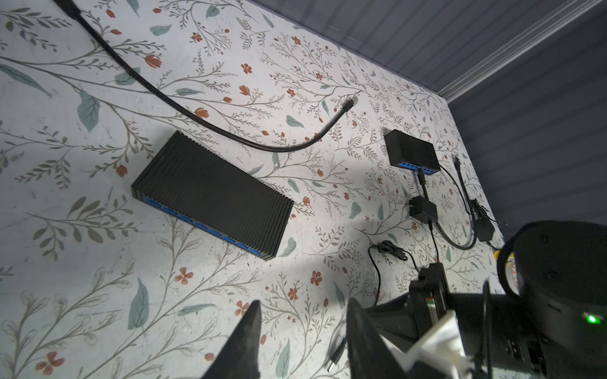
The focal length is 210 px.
Sweeping a vertical line from the image's left edge toward its right, would it reach the switch before the power adapter?
(a) no
(b) yes
Answer: b
If I want to set a napkin beside the power adapter on the side away from the switch, which side of the power adapter is that in the image, right or left?
(a) left
(b) right
Answer: b
